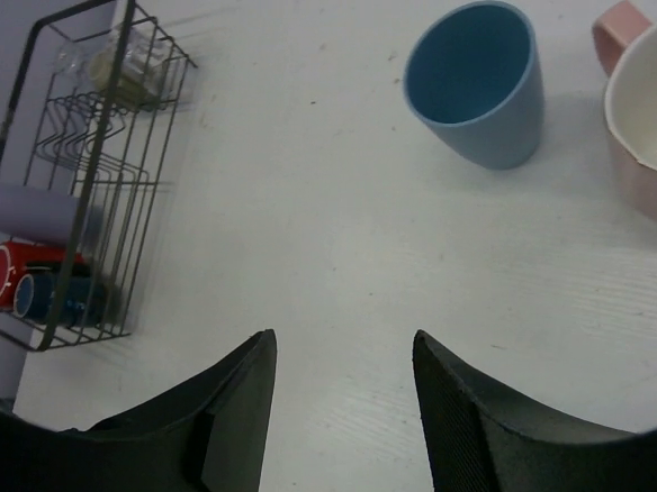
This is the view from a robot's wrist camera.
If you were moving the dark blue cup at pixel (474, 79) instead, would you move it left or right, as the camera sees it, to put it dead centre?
left
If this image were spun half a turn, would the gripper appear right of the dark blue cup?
yes
